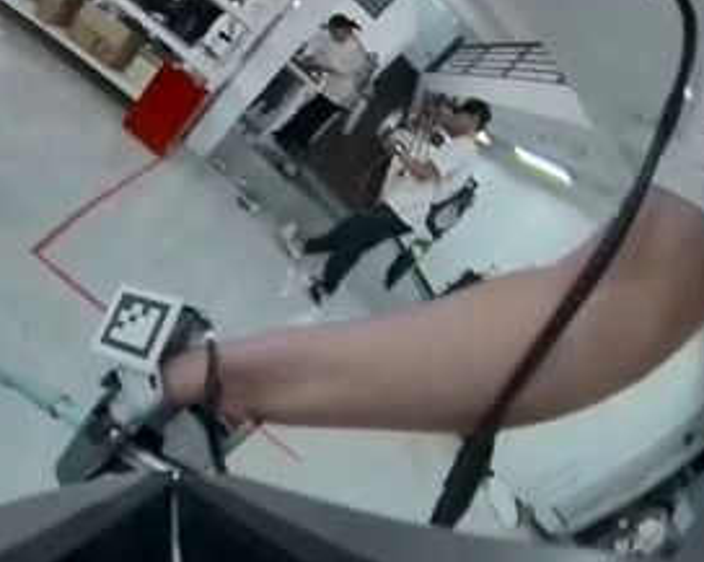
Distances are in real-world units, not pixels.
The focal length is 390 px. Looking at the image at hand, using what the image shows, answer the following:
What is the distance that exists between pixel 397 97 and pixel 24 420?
7.38m

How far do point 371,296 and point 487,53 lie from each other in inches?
187.45

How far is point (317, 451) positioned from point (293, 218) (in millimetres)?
2035

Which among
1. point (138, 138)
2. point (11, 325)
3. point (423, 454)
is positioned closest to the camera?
point (11, 325)

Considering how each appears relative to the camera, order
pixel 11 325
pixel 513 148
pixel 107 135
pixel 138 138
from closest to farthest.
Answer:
pixel 11 325 < pixel 107 135 < pixel 138 138 < pixel 513 148

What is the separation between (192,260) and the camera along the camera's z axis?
163.2cm

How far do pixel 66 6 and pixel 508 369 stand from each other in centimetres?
287.2

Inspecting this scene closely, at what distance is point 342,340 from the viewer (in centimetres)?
28.4

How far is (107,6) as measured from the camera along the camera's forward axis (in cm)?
185.3

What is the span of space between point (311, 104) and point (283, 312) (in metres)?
2.02

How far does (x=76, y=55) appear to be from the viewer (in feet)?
6.95

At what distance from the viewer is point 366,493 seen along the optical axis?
5.356ft

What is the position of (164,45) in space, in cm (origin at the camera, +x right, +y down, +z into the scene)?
(-104.8, -154.4, 209.2)

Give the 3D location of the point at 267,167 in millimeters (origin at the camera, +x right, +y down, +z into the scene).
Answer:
(-602, -886, 2964)

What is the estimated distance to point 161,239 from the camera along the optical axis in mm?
1523

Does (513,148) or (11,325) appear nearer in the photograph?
(11,325)

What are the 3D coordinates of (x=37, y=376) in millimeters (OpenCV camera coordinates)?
(-700, 230, 679)

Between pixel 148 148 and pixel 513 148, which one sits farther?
pixel 513 148

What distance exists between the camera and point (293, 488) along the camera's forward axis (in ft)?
4.13

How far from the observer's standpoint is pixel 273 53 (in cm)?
252.0

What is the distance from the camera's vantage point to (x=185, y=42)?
7.105 feet

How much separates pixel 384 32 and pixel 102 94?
3.73 meters

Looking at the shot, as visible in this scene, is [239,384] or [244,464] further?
[244,464]
